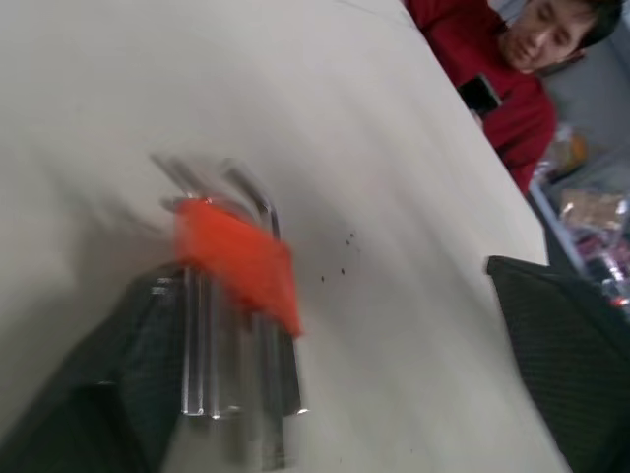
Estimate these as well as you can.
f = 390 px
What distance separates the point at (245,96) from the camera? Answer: 6.1 inches.
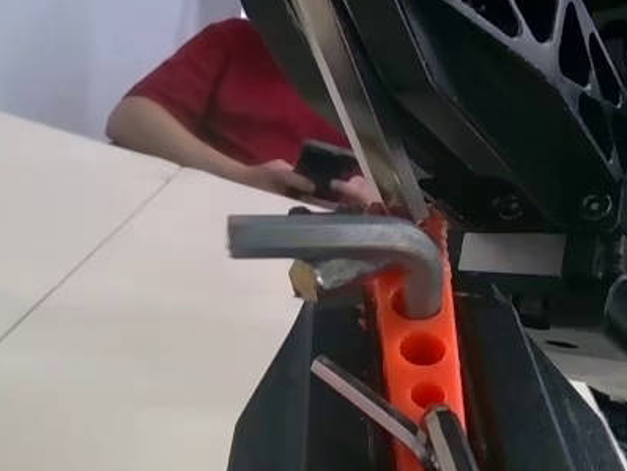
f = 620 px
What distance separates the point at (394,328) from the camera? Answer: 2.6 inches.
